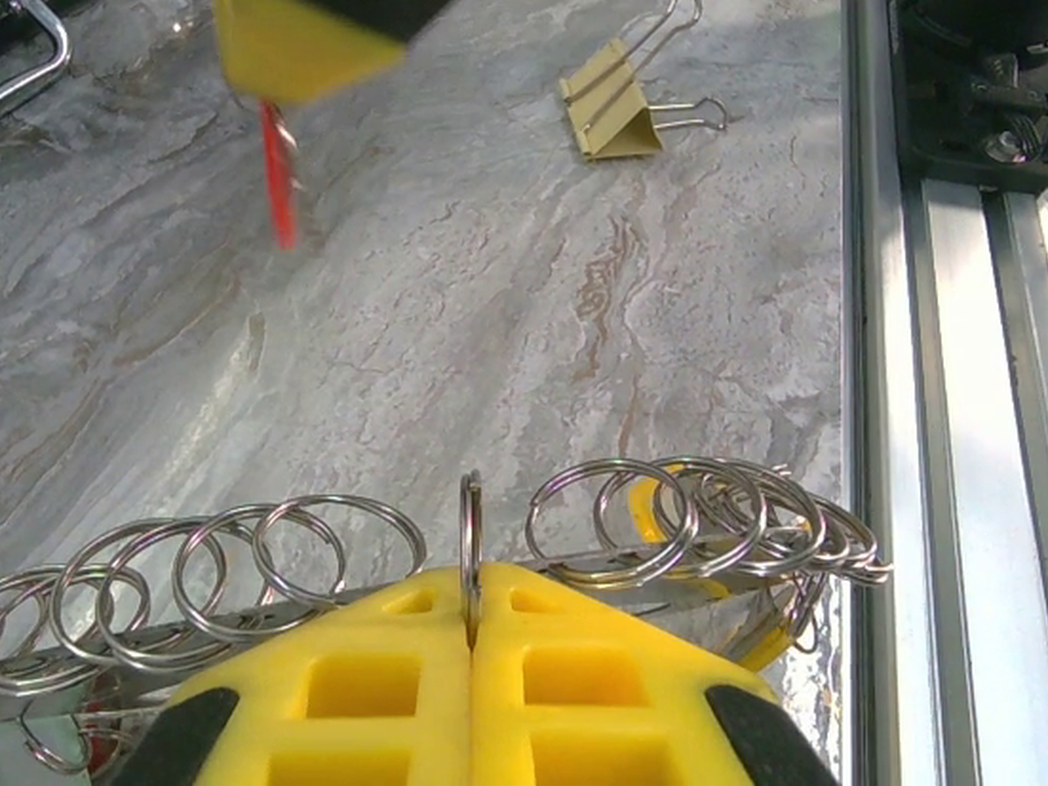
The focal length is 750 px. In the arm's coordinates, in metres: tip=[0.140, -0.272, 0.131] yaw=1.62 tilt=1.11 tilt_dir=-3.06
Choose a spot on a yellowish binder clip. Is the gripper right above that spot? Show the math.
Yellowish binder clip: at (609, 111)
Going straight down, the gripper lands at: (491, 757)
Gap right in the picture ≈ 0.052 m
Gap up in the picture ≈ 0.228 m
Picture right, in the arm's axes = (cos(yaw), sin(yaw)) = (cos(1.62), sin(1.62)) = (-0.049, 0.999)
Picture up, in the arm's axes = (-sin(yaw), cos(yaw)) = (-0.999, -0.049)
Move = gap right × picture right + gap up × picture up = 0.052 × (-0.049, 0.999) + 0.228 × (-0.999, -0.049) = (-0.230, 0.041) m
New position = tip + move = (0.140, -0.272) + (-0.230, 0.041) = (-0.090, -0.231) m
Distance to move = √((-0.230)² + 0.041²) = 0.234 m
Lined up (within 0.02 m)? 0.234 ≥ 0.02, so no
